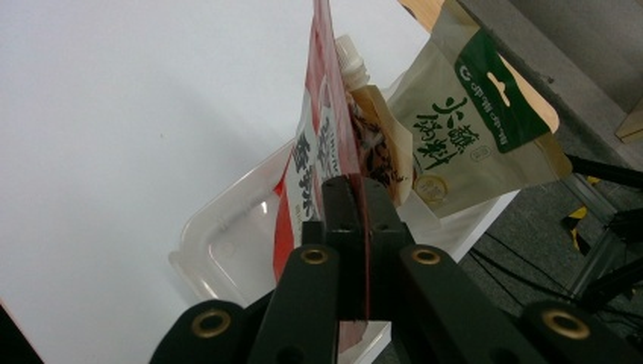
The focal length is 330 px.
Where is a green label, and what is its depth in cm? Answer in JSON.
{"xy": [514, 123], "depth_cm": 19.7}
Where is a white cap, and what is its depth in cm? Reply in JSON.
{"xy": [355, 78], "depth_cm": 17.8}
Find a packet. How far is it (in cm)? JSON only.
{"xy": [487, 152], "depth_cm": 23.5}
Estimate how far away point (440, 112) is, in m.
0.256
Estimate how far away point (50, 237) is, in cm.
26.3
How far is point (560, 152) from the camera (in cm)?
17.9
